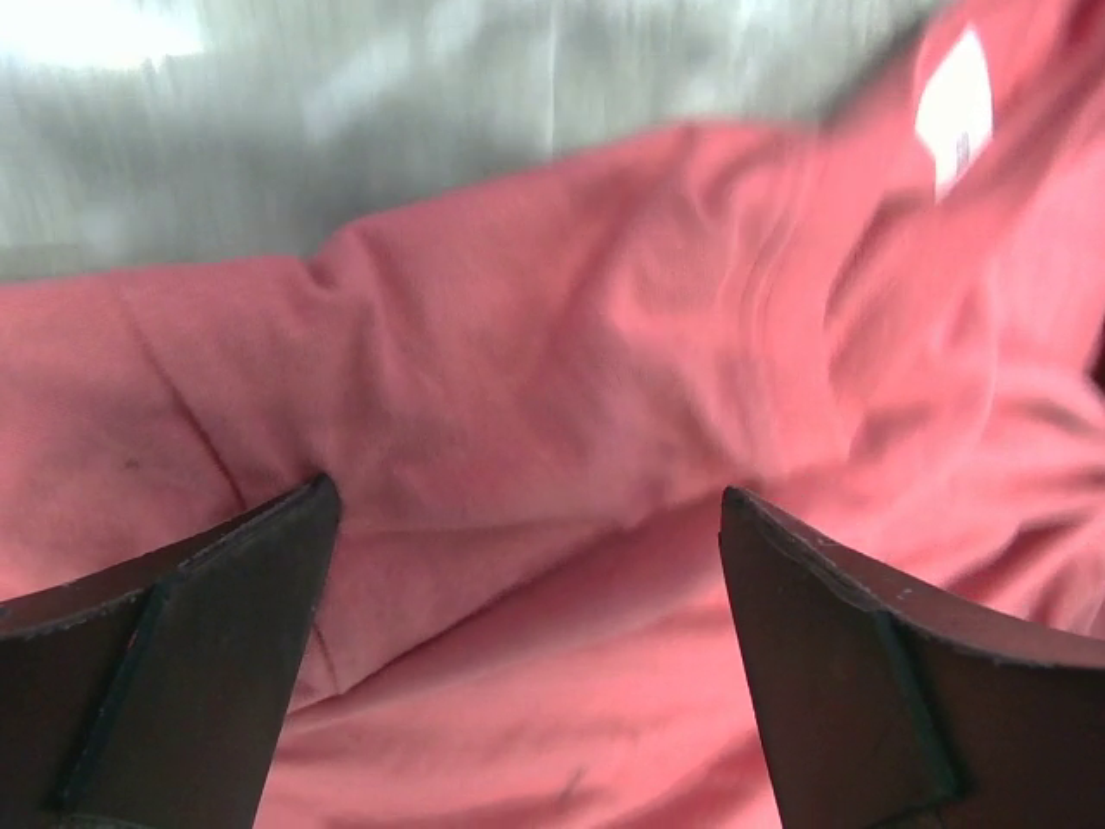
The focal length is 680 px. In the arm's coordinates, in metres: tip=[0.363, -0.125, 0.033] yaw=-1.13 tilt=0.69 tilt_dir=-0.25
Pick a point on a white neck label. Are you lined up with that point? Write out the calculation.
White neck label: pixel (953, 104)
Going straight down, the gripper lands at: (505, 482)
Error right in the picture ≈ 0.140 m
Error up in the picture ≈ 0.086 m
Picture right, in the arm's axes = (cos(yaw), sin(yaw)) = (cos(-1.13), sin(-1.13)) = (0.427, -0.904)
Picture up, in the arm's axes = (-sin(yaw), cos(yaw)) = (0.904, 0.427)
Move = error right · picture right + error up · picture up = 0.140 · (0.427, -0.904) + 0.086 · (0.904, 0.427) = (0.138, -0.090) m
Goal = tip + move = (0.363, -0.125) + (0.138, -0.090) = (0.501, -0.215) m
Length of the move = √(0.138² + (-0.090)²) = 0.165 m
Lined up (within 0.02 m)? 0.165 ≥ 0.02, so no
